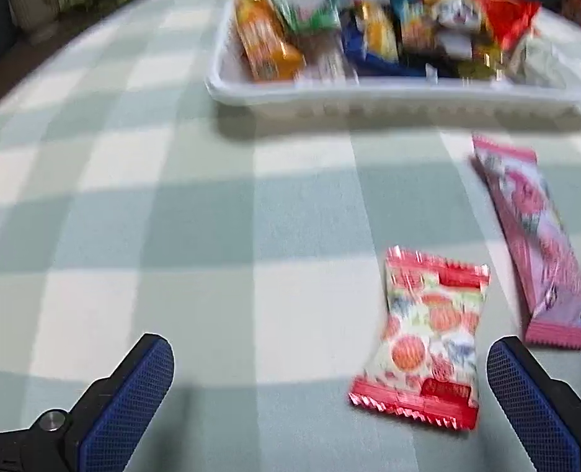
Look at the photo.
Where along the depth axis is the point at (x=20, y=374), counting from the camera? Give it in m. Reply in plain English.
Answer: Looks like 0.138 metres.
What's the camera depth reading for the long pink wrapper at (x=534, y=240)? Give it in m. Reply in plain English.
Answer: 0.146 metres from the camera.
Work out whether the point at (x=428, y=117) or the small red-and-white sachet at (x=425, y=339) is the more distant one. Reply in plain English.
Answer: The point at (x=428, y=117) is further.
